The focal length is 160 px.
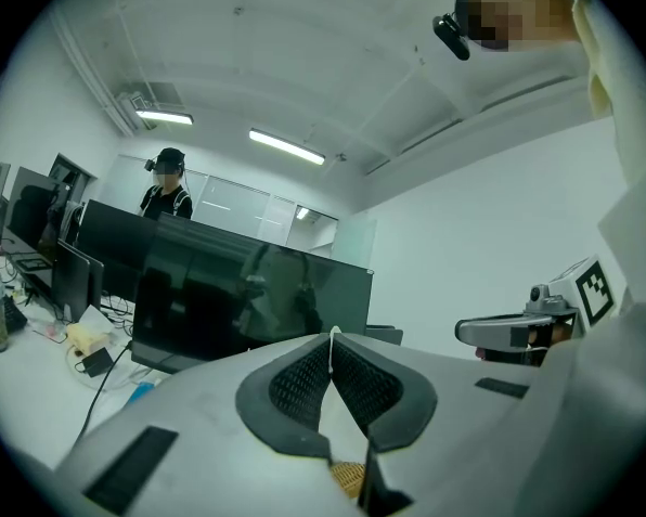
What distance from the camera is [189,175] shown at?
7.119ft

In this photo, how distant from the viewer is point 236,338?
332mm

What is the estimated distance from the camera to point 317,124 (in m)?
2.079

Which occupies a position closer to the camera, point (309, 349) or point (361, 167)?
point (309, 349)

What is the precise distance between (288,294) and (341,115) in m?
2.878

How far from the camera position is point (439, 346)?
1137mm

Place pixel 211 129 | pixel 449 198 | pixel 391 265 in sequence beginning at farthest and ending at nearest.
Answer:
pixel 211 129 > pixel 391 265 > pixel 449 198

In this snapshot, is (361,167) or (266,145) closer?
(266,145)

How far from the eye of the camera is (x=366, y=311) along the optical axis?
484mm

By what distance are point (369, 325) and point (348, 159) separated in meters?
3.502

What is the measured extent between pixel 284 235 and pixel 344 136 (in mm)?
2058

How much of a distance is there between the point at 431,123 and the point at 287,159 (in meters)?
2.547

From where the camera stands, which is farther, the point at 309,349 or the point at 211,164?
the point at 211,164

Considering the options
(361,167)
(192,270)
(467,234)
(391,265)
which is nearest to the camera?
(192,270)

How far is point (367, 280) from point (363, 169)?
3.655 meters

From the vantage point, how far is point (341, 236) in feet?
9.722

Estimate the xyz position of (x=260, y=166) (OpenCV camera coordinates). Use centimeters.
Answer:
(-113.5, -166.5, 261.8)

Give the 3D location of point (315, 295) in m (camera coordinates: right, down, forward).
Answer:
(-0.019, 0.097, 0.424)

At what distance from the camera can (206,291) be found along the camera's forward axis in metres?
0.319

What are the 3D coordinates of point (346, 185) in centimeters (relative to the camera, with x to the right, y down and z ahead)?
(48.9, -153.3, 324.2)

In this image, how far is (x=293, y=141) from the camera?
2669 millimetres

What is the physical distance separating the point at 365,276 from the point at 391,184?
258.9 centimetres

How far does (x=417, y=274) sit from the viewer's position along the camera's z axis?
1.573 meters
